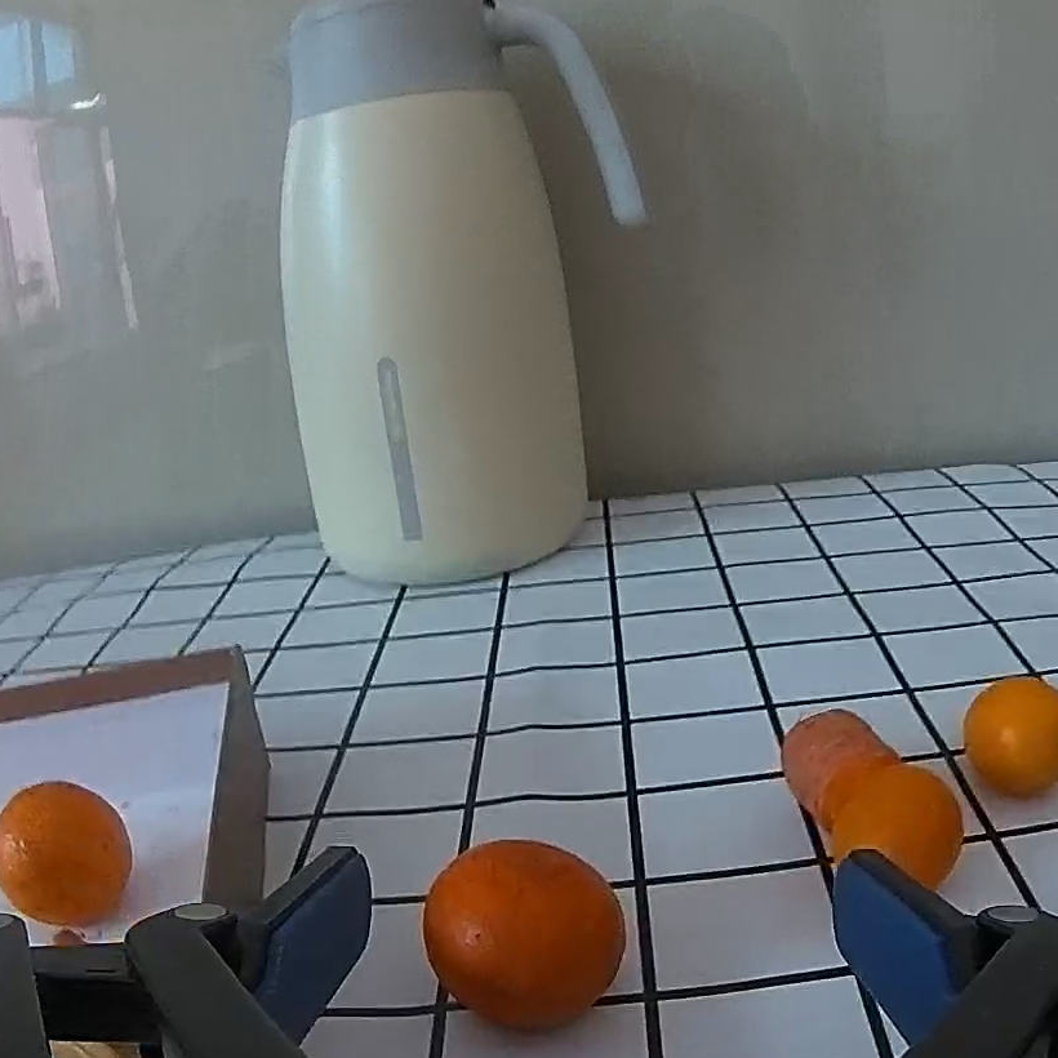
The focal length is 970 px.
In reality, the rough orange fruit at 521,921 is 0.043 m wide.
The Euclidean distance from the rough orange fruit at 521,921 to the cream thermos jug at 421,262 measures 0.291 m.
